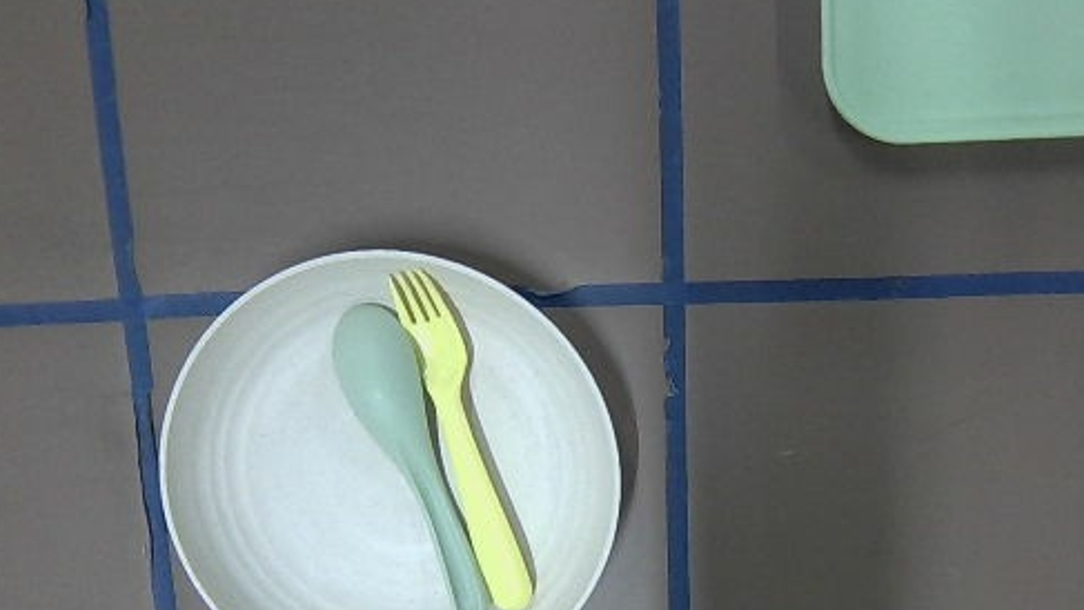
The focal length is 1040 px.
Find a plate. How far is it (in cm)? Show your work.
Position in the image: (299, 535)
Endpoints: (161, 483), (616, 461)
Apparent size = sqrt((616 - 161)^2 + (483 - 461)^2) = 456 px
Real size: about 19.4 cm
Distance = focal length * real size / apparent size = 1040 * 19.4 / 456 = 44.2 cm
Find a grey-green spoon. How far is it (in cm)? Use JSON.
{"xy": [375, 352], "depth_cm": 44.3}
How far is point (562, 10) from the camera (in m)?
0.432
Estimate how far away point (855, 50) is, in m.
0.435
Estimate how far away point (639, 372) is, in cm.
46.3
